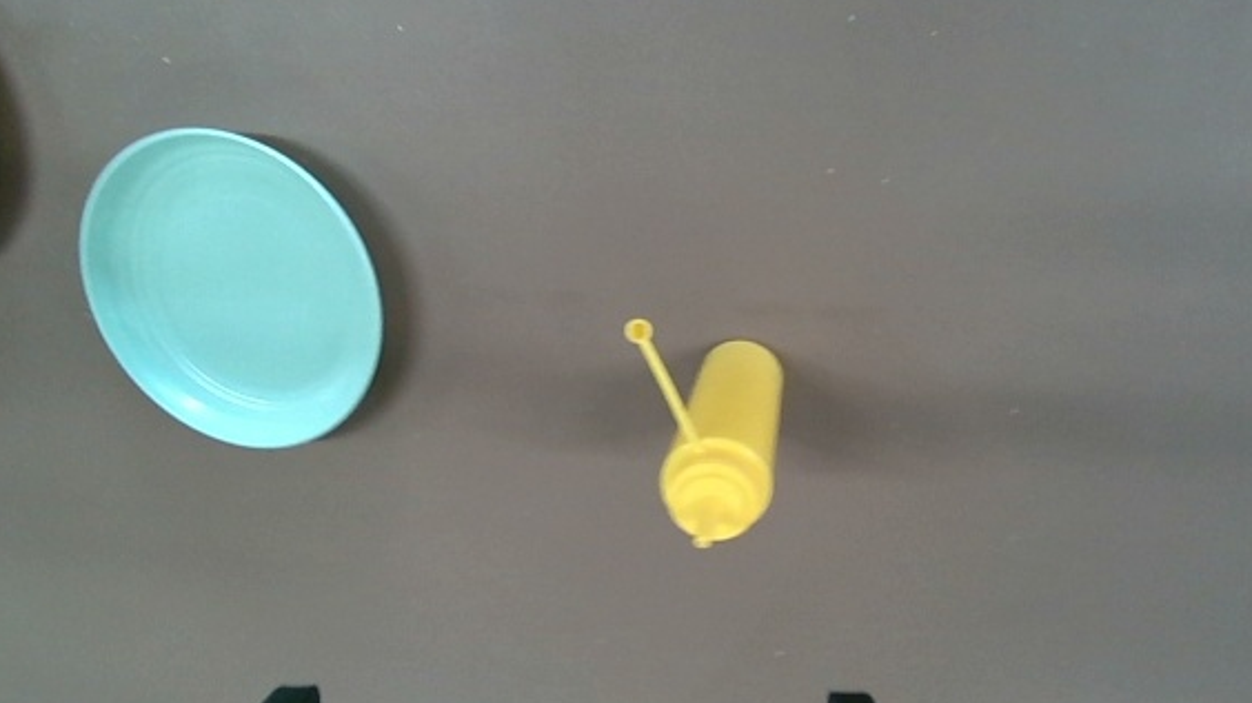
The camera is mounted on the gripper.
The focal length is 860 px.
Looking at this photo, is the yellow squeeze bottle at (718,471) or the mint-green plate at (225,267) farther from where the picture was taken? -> The mint-green plate
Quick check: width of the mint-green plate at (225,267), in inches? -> 7.8 inches
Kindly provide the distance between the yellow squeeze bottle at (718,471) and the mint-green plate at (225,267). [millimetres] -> 355 millimetres
